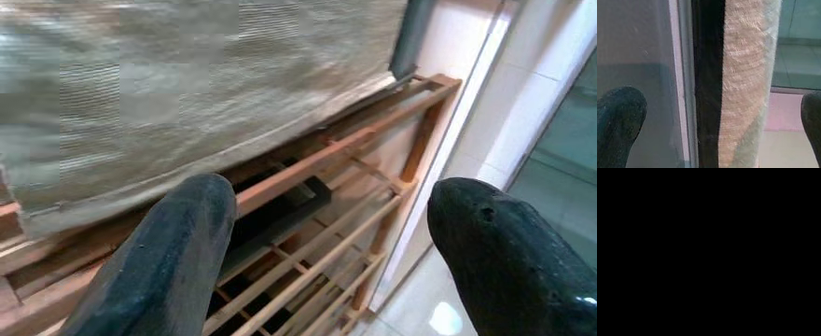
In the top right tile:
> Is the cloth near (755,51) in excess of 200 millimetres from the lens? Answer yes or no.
no
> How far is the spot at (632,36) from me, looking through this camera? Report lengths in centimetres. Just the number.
10.9
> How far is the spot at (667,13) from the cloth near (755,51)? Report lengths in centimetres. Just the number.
4.1
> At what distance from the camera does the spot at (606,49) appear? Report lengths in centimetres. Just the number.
11.3
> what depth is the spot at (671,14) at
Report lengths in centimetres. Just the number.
10.1
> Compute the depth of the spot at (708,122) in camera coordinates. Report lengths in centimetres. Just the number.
13.0
